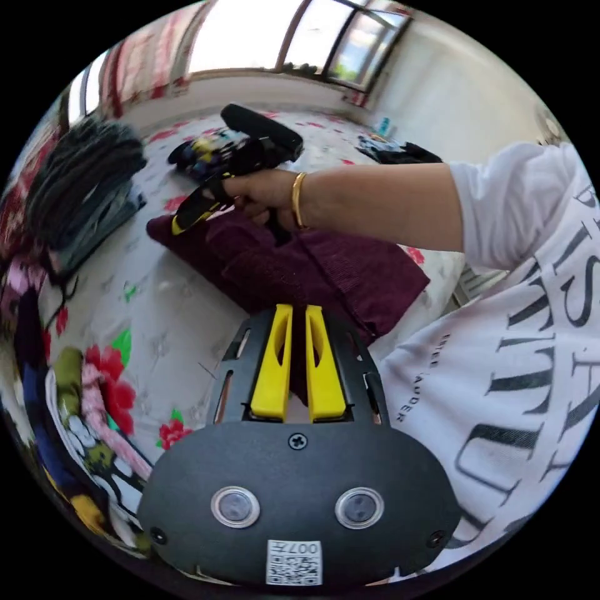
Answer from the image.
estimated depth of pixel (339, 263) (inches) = 14.6
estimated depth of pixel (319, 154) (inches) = 24.0
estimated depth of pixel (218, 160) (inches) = 13.4
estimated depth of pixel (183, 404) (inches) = 8.9
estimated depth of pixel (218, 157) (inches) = 13.2
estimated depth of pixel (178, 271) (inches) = 12.0
